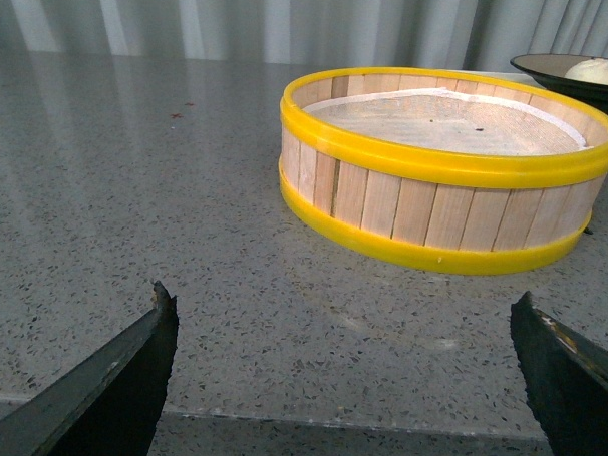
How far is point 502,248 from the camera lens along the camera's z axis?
0.21 m

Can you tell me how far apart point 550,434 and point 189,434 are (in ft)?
0.39

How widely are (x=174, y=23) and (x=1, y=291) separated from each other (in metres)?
0.67

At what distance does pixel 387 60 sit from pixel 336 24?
0.11 m

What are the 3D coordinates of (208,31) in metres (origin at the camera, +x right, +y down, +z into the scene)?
(-0.170, -0.349, 0.710)

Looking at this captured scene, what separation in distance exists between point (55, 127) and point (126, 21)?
0.41 meters

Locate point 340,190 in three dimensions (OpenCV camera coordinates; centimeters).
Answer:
(2.0, -2.1, 22.4)

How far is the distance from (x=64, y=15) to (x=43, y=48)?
7.5 centimetres

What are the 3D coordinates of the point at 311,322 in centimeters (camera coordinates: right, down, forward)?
(0.3, 4.3, 18.4)

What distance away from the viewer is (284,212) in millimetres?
267

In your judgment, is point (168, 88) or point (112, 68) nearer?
point (168, 88)

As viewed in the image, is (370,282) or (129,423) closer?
(129,423)

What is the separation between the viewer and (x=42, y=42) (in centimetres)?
73.3

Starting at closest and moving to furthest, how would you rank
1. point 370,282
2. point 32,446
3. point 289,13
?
1. point 32,446
2. point 370,282
3. point 289,13

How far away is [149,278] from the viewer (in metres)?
0.21

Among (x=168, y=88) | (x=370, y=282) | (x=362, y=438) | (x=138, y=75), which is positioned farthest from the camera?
(x=138, y=75)

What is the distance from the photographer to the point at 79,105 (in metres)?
0.46

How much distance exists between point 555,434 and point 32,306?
20.8cm

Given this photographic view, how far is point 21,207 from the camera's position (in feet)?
0.86

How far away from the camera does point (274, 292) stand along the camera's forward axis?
0.20 m

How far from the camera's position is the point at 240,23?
0.72 metres

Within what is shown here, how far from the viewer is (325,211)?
0.24 meters

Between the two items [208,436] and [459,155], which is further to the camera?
[459,155]
